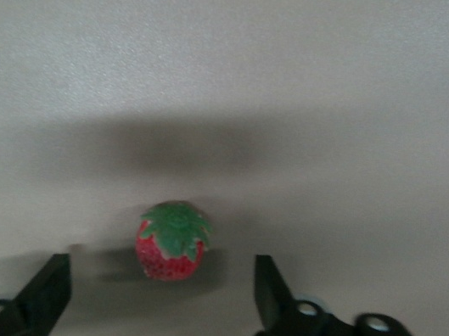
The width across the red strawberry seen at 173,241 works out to 3.3 cm.
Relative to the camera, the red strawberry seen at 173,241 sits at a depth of 14.0 cm.
